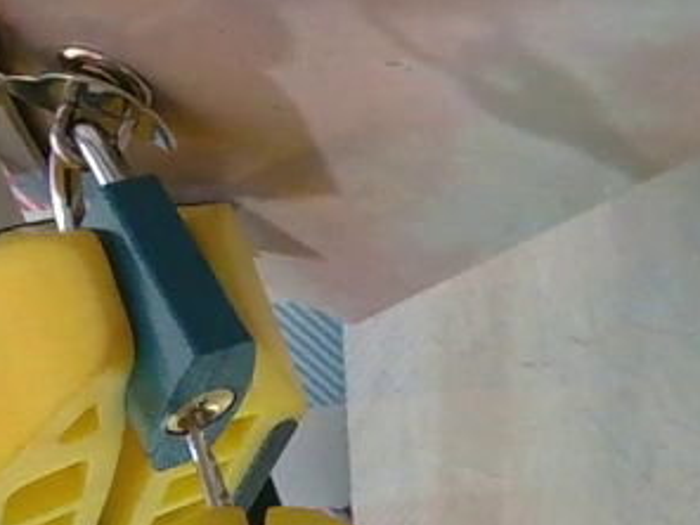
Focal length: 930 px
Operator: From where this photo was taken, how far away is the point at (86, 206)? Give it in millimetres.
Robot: The depth is 112 millimetres.
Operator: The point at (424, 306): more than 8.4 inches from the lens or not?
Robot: yep
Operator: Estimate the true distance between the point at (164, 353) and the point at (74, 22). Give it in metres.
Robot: I'd say 0.041 metres.
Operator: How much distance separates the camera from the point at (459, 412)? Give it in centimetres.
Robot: Around 42.6 centimetres.
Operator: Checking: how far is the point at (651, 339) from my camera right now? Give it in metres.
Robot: Estimated at 0.257 metres.
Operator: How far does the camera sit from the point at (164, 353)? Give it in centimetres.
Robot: About 10.0 centimetres from the camera.
